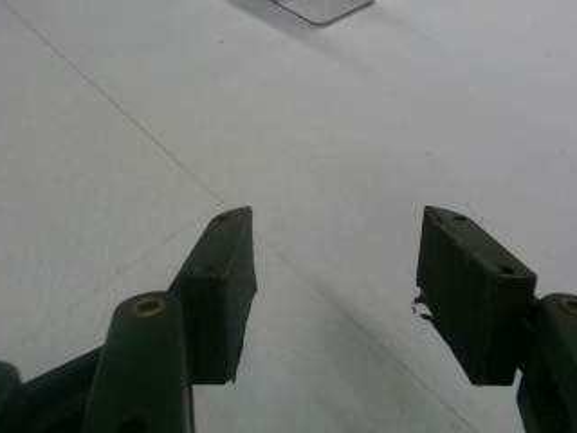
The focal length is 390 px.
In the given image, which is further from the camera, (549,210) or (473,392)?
(549,210)

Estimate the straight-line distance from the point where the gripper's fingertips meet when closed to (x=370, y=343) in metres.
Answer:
0.04

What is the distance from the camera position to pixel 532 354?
6.5cm

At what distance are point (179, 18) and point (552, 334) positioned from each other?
270 mm

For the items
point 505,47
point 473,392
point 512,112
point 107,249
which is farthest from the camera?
point 505,47

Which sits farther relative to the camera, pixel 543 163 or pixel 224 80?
pixel 224 80

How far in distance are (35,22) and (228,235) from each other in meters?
0.26

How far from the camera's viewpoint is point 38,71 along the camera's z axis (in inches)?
8.80

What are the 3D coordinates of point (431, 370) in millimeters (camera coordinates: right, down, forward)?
(47, 51, 127)

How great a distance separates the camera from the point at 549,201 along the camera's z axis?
0.17 meters

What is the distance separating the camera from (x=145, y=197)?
0.556 feet

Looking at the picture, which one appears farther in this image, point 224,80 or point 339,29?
point 339,29

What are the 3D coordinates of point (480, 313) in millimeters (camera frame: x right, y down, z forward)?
(36, 18, 72)

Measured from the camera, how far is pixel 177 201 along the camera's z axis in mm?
168

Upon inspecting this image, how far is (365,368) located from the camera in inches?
5.02

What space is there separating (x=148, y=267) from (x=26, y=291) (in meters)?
0.04

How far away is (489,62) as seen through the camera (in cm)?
22.9

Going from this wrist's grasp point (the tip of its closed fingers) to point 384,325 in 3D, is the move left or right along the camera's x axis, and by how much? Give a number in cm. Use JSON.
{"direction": "right", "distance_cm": 2.1}

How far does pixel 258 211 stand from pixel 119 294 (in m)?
0.06

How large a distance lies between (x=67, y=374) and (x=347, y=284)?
3.93 inches

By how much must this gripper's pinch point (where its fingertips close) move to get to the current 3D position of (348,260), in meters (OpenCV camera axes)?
(0.011, 0.011, 0.039)

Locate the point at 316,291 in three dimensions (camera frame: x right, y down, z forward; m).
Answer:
(0.010, 0.027, 0.144)

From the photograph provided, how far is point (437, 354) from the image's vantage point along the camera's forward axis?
130 millimetres

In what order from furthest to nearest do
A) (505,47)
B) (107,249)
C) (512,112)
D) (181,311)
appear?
(505,47)
(512,112)
(107,249)
(181,311)

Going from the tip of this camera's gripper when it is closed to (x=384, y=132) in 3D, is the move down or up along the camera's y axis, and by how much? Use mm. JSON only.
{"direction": "up", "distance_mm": 48}

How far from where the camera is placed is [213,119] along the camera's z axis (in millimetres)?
198
